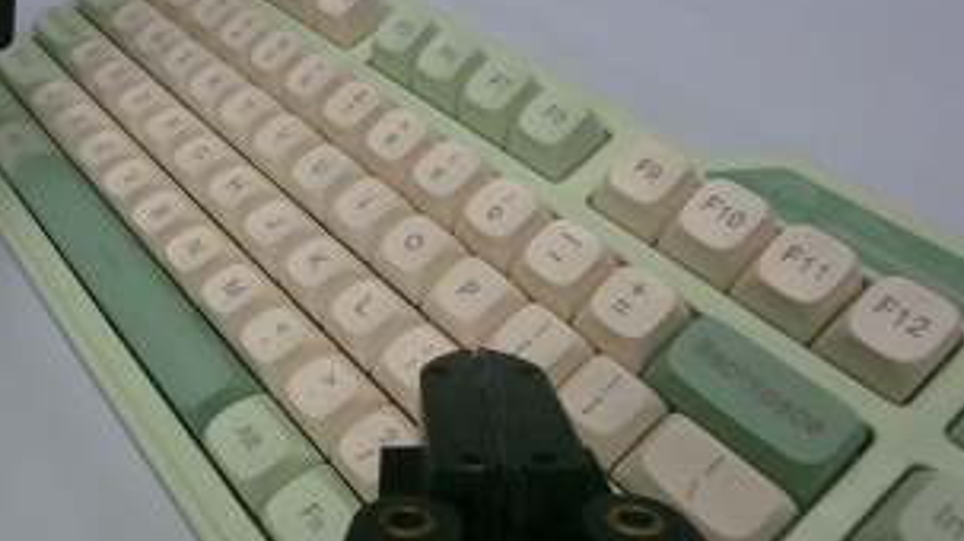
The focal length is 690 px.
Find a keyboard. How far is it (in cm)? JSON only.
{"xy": [307, 195], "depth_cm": 17.8}
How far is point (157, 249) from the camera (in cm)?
17.9
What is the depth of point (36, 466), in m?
0.183
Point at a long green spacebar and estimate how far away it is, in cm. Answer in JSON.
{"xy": [189, 361], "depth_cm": 15.8}
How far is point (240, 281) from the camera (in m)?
0.166
